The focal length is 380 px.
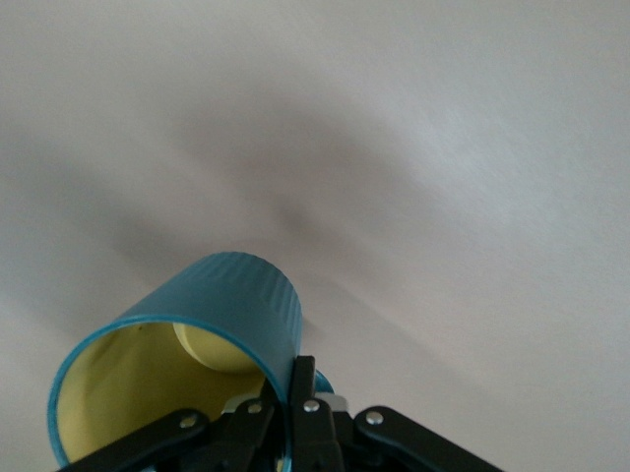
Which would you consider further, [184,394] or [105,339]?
[184,394]

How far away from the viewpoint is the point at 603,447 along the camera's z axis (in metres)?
0.254

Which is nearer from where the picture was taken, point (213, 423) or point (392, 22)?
point (213, 423)

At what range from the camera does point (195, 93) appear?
239 millimetres

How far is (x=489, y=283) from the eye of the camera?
0.239 meters

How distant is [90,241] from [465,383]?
0.285m

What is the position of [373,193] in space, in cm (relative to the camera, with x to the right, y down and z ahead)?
(3.5, -2.8, 23.7)

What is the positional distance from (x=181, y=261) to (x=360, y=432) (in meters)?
0.199

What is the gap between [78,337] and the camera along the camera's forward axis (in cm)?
30.0

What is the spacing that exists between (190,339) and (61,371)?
89 mm

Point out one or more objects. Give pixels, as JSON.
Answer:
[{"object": "cup", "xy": [207, 329]}]

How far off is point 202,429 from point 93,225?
21.9cm

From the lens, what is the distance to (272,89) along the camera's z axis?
0.231 meters

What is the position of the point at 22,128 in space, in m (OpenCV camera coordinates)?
(-0.206, -0.076, 0.263)

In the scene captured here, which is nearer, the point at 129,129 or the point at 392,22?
the point at 392,22

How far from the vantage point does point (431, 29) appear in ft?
0.688

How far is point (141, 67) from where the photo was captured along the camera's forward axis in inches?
9.44

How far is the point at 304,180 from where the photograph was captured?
0.241 meters
